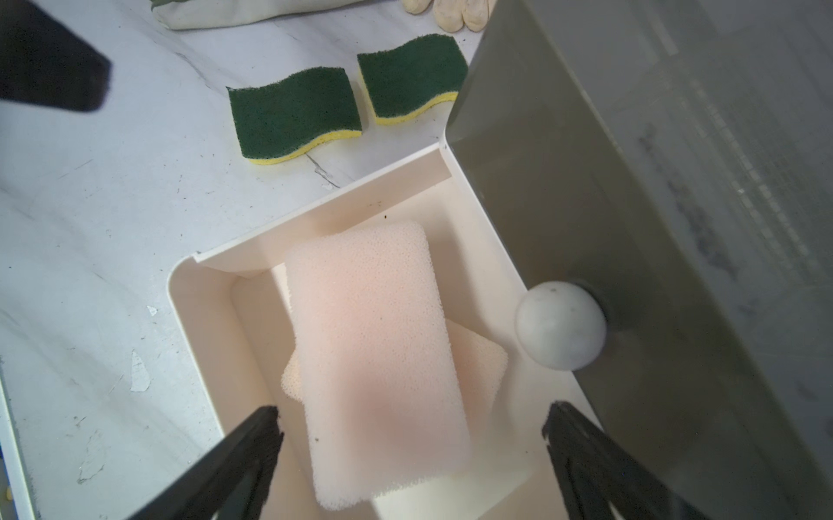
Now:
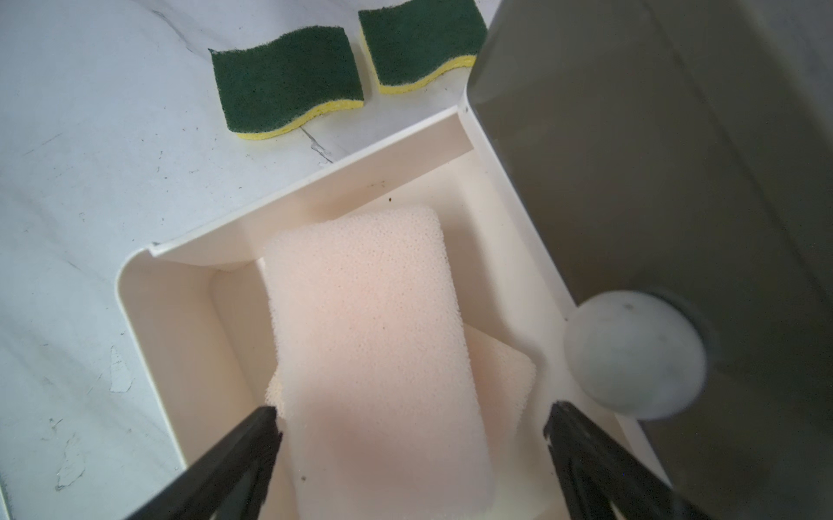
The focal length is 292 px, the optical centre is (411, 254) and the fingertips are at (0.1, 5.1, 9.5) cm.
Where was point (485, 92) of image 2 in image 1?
[460, 132]
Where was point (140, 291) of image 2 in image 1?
[184, 292]
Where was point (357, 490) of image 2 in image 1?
[361, 448]
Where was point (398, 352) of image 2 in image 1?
[392, 338]
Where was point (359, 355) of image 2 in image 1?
[361, 340]
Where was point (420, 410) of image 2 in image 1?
[410, 384]
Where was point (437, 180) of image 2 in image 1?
[424, 201]
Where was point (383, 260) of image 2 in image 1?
[380, 265]
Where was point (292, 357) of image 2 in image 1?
[308, 343]
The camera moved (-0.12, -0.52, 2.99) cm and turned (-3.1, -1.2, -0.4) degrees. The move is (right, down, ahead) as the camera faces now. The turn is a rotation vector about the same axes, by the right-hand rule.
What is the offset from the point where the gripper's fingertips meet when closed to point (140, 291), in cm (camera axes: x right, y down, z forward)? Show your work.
In image 1: (184, 292)
Lens distortion: small
Corrected for the turn = (184, 292) rotated by (3.1, 1.2, 0.4) degrees = (195, 274)
Parallax in x = 195 − 140 = 55 px
Pixels from centre = 195 − 411 = -216 px
Depth = (focal length × move right − pixels from centre × move ahead) / parallax = (292 × (-0.12) − (-216) × 2.99) / 55 = (-35.04 − (-645.84)) / 55 = 610.8 / 55 = 11.1 cm
Right of the camera = (x − centre x) × depth / focal length = (140 − 411) × 11.1 / 292 = -10.3 cm
Down from the camera = (y − centre y) × depth / focal length = (291 − 254) × 11.1 / 292 = 1.4 cm
From the fingertips = (right, down, depth) − fingertips = (-10.3, 1.4, 11.1) − (0.1, 5.1, 9.5) = (-10.4, -3.7, 1.6) cm
Between the fingers? no
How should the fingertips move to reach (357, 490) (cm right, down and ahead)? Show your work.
In image 1: (361, 448)
Lens distortion: small
Corrected for the turn = (361, 448) rotated by (3.1, 1.2, 0.4) degrees = (368, 425)
Parallax in y = 425 − 490 = -65 px
Pixels from centre = 425 − 254 = 171 px
Depth = (focal length × move down − pixels from centre × move ahead) / parallax = (292 × (-0.52) − 171 × 2.99) / (-65) = (-151.84 − 511.29) / (-65) = -663.13 / (-65) = 10.2 cm
Right of the camera ≈ -1.9 cm
Down from the camera ≈ 7.7 cm
From the fingertips = (right, down, depth) − fingertips = (-1.9, 7.7, 10.2) − (0.1, 5.1, 9.5) = (-2.0, 2.6, 0.7) cm
Between the fingers? no
